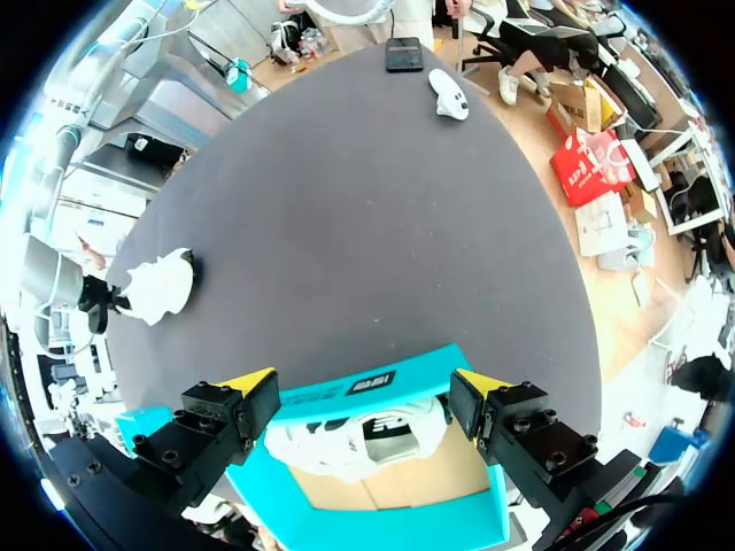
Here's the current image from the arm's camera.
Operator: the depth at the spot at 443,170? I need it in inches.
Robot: 12.9 in
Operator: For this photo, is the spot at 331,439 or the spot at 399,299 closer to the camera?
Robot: the spot at 331,439
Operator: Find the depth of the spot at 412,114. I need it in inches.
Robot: 13.6 in
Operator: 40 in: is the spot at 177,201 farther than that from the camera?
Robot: no
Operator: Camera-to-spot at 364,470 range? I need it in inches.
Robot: 8.7 in
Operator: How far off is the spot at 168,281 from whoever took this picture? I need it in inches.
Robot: 14.2 in
